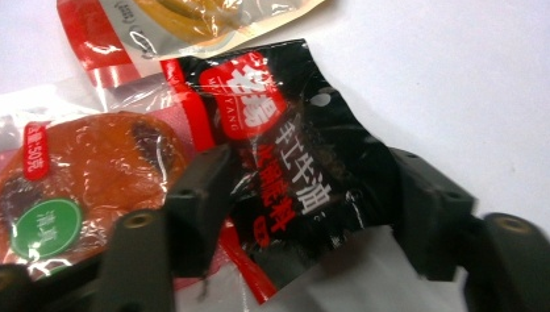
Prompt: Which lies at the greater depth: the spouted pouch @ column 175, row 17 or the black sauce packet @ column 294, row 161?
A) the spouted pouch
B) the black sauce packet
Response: A

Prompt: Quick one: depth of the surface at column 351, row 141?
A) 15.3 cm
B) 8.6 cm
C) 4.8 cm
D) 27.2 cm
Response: B

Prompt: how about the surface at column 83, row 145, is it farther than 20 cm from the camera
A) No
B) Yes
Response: A

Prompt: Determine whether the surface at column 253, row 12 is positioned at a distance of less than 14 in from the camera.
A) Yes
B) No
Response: A

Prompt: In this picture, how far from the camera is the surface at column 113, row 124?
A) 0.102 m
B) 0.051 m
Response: A

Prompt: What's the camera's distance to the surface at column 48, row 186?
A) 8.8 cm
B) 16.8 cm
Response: A

